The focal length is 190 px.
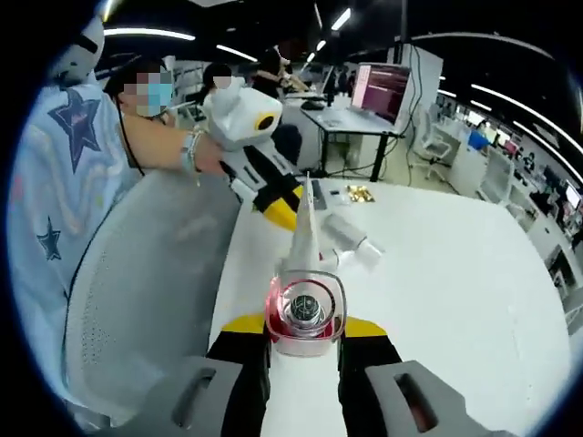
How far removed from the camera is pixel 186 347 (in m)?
0.187

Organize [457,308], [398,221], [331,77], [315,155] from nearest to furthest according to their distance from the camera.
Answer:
[457,308], [398,221], [331,77], [315,155]

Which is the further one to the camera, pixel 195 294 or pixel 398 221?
pixel 398 221

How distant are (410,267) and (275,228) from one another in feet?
0.860

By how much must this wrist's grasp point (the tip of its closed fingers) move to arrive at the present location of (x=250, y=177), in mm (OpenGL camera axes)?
(-72, 113, -83)

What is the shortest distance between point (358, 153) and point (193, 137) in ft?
6.342

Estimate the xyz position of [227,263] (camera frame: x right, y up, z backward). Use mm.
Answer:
(-125, -58, -293)

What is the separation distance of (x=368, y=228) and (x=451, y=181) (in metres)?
2.854

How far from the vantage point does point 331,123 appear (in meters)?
0.529

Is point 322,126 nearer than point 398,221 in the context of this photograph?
No

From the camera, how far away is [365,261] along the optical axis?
314 mm

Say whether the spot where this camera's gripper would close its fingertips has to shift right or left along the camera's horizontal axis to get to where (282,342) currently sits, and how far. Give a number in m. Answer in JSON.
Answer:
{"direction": "left", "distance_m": 0.021}

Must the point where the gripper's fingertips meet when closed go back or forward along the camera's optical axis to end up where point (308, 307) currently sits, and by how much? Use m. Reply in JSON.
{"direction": "back", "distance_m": 0.038}

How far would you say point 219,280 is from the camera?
0.270 metres

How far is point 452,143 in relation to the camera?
6.684 ft

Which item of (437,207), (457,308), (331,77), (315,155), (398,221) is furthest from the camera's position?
(315,155)

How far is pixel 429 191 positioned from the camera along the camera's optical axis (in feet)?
1.747

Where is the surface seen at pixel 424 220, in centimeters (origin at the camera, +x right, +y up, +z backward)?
(30.0, 1.8, -41.5)

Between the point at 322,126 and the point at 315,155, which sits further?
the point at 315,155

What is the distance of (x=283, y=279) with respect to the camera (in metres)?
0.102

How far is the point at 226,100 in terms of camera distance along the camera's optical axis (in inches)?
6.08

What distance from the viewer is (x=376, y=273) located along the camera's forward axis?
29.8 centimetres

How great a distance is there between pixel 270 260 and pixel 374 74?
0.764 metres

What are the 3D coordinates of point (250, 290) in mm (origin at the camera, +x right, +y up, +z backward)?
(-77, -92, -262)

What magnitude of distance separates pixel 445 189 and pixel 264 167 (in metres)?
2.940

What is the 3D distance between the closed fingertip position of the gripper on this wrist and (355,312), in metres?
0.149

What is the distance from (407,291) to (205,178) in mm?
420
